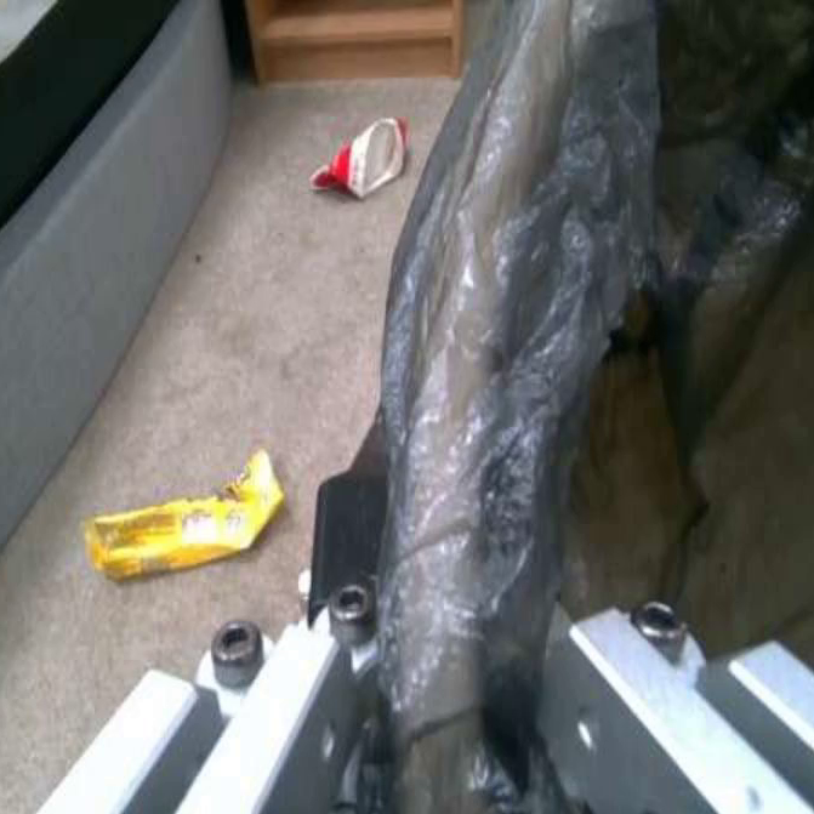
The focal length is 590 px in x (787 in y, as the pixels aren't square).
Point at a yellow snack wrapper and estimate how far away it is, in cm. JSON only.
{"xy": [183, 525], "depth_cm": 57.8}
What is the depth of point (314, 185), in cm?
93.6
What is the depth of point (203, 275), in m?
0.85
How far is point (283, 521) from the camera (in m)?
0.61
